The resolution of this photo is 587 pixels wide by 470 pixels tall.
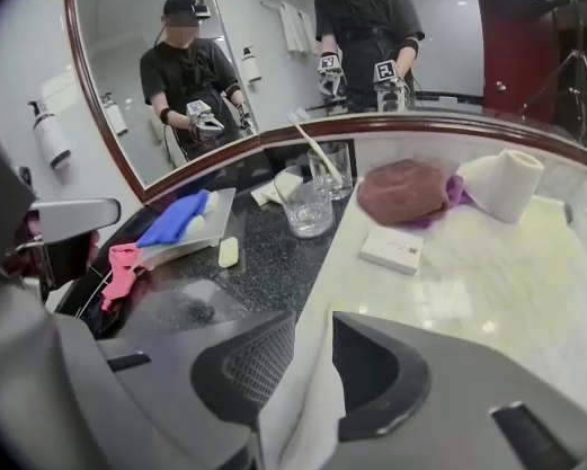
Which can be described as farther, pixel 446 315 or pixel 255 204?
pixel 255 204

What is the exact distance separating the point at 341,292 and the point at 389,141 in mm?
283

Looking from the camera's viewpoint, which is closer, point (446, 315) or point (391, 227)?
point (446, 315)

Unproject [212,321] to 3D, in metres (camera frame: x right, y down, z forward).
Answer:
(-0.113, 0.119, 0.215)

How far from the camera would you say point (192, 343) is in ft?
0.18

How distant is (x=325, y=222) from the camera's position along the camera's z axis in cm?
26.2

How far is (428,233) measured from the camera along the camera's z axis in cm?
20.0

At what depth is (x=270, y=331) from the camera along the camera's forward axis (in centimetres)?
8.6

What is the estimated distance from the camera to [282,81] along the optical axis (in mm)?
792

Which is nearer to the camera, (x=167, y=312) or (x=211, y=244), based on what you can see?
(x=167, y=312)

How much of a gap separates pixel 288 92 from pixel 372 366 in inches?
49.12

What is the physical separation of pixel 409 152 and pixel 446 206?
15.6cm

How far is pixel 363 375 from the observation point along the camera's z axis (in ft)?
0.23

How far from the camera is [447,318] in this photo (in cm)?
12.4

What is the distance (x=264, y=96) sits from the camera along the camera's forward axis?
0.72 m

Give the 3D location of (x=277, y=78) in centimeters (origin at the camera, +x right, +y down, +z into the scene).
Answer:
(-11.7, -88.5, 75.7)

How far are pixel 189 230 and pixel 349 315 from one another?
32.3 centimetres
